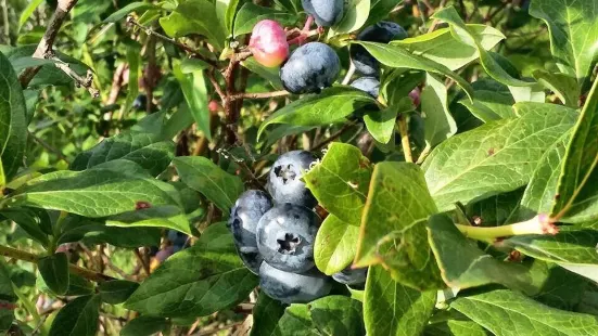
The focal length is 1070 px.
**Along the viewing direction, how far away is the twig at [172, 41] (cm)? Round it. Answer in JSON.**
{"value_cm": 24}

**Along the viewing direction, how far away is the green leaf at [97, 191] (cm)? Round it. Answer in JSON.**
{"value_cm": 20}

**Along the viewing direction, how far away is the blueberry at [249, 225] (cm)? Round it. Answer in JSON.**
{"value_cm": 22}

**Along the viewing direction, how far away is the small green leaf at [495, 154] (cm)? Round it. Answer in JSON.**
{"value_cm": 21}

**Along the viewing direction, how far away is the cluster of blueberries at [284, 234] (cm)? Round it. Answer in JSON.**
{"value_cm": 20}

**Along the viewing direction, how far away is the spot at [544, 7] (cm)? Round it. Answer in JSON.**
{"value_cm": 24}

